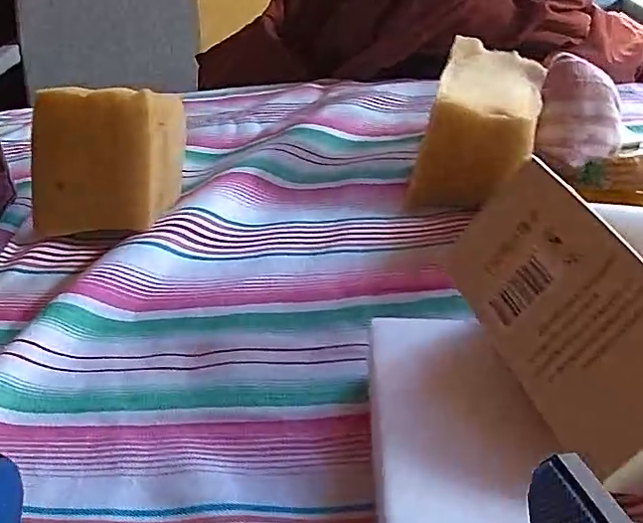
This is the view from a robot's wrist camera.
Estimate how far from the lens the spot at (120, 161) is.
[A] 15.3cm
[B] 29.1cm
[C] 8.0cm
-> [B] 29.1cm
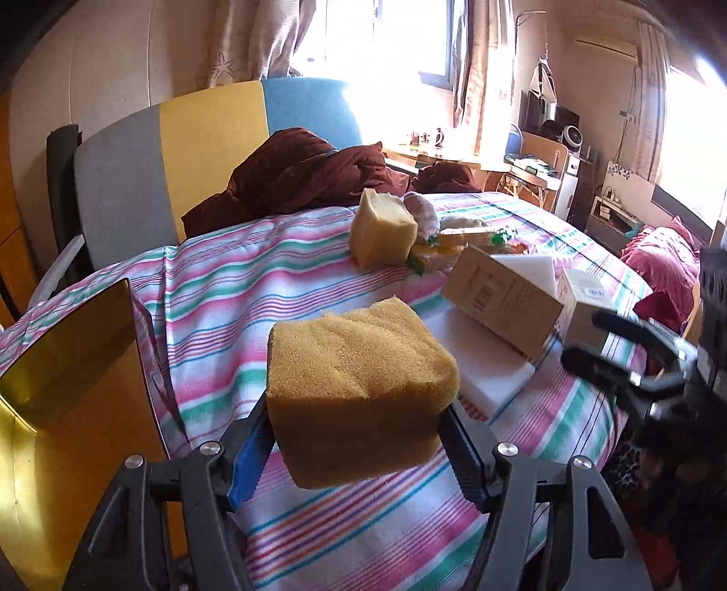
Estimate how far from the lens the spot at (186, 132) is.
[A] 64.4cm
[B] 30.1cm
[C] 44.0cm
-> [A] 64.4cm
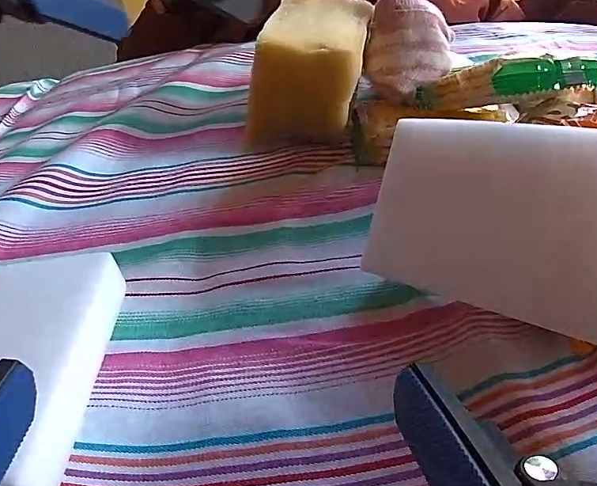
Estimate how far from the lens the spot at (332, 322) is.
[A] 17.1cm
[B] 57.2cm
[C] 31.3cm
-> [A] 17.1cm
